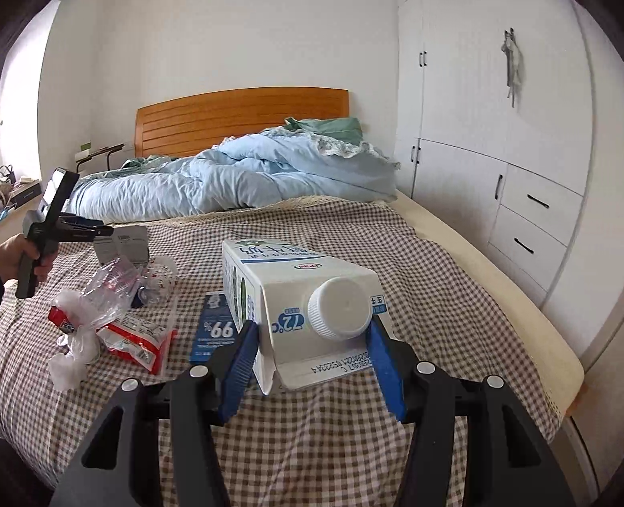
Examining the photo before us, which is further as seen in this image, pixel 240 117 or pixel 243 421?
pixel 240 117

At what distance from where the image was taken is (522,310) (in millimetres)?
371

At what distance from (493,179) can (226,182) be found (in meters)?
1.146

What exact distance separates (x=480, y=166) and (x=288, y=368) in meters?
1.322

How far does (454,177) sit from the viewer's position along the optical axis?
3.987 ft

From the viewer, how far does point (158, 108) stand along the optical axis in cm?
143.3

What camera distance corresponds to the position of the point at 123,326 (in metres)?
0.286

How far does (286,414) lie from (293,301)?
202 millimetres

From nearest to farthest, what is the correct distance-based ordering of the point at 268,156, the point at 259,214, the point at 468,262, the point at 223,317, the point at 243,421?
the point at 243,421
the point at 223,317
the point at 468,262
the point at 259,214
the point at 268,156

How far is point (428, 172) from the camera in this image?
4.855 feet

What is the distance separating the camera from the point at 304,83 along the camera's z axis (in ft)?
5.242

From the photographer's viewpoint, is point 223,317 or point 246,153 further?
point 246,153

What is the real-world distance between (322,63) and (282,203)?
1606mm

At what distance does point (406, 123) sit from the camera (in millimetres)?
1661

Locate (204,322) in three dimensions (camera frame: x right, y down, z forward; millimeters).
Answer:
(-140, 89, 292)

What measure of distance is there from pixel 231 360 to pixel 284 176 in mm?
695

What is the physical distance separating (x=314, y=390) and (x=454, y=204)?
4.457ft

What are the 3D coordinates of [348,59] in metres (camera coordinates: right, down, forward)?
(0.295, -1.571, 1.523)

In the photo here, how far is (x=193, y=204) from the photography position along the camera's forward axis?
2.267ft

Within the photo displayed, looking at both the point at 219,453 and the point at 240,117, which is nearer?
the point at 219,453

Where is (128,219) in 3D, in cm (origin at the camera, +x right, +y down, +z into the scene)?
(-67.2, -12.9, 71.7)

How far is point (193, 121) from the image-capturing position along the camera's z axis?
1545mm

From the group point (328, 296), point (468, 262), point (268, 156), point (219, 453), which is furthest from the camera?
point (268, 156)
